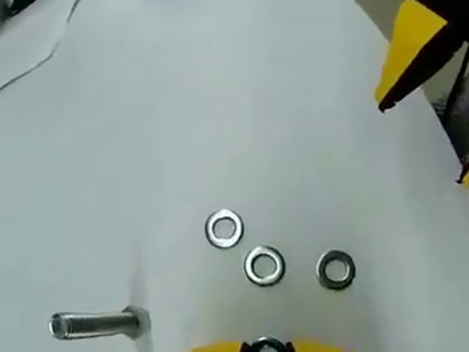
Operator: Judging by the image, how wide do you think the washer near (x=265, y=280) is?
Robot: Around 19 mm.
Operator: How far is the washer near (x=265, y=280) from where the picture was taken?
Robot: Around 132 mm.
